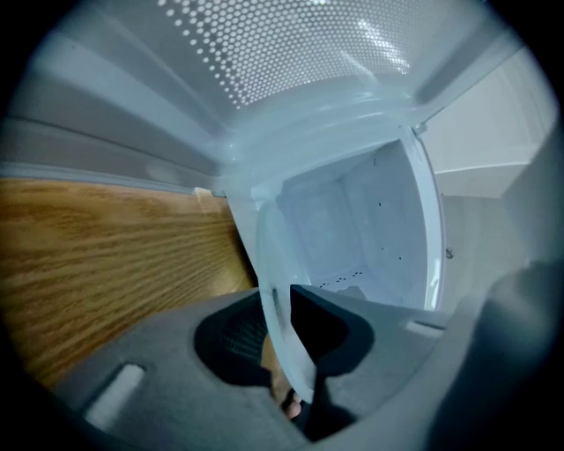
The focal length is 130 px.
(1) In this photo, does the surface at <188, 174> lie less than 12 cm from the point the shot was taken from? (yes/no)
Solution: Yes
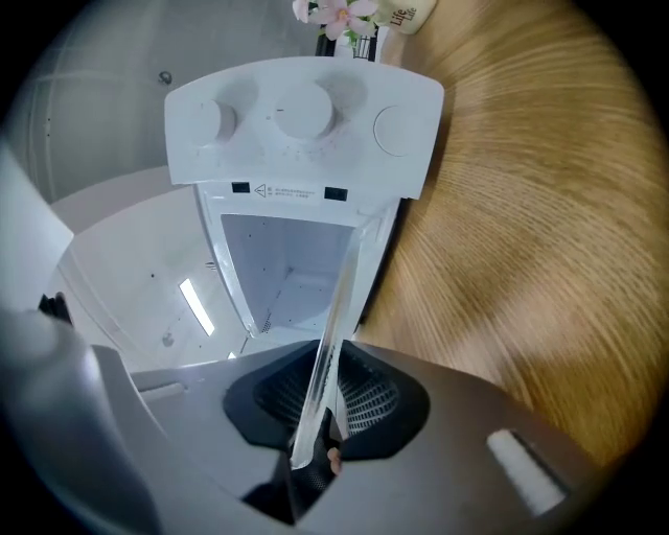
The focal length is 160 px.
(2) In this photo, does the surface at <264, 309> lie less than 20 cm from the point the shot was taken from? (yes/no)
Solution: No
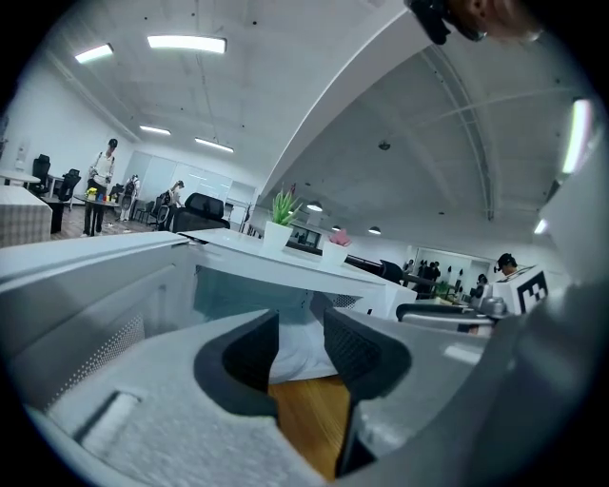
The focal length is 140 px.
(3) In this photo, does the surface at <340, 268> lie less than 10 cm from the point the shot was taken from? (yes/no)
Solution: No
